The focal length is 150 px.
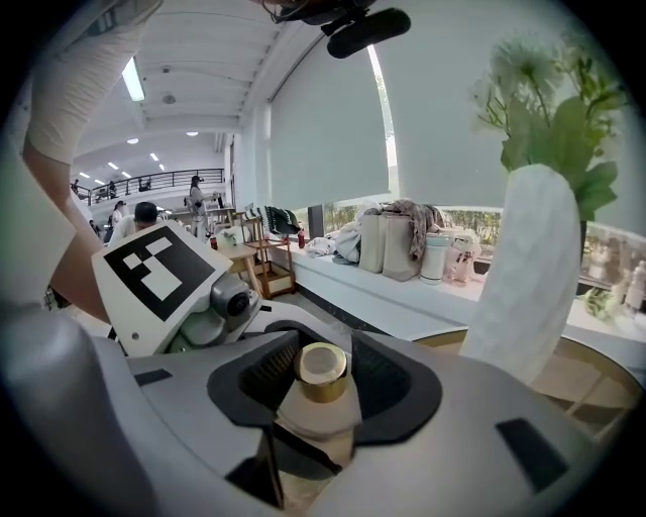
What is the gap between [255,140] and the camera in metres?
1.861

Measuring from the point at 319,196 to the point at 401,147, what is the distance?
0.738 metres

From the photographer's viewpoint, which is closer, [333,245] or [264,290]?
[333,245]

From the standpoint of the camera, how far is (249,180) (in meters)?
2.280

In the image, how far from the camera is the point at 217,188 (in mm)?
6176

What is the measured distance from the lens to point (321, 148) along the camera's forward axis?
3.598 feet

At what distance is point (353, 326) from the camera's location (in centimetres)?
84.6

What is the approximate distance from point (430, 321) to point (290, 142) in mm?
1987

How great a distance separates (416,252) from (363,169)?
637mm

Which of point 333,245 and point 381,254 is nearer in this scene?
point 381,254

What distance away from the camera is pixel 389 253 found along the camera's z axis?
1.800 feet

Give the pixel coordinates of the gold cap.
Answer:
(324, 372)

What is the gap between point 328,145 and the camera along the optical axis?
1030mm

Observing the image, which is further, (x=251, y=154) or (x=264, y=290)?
(x=251, y=154)

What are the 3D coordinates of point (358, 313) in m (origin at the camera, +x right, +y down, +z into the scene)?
(0.177, 0.310, 0.781)

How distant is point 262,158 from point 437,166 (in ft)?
7.555

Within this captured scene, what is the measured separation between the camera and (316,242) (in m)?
1.105

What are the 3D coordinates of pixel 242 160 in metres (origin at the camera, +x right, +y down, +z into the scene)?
(-1.684, -1.944, 2.584)
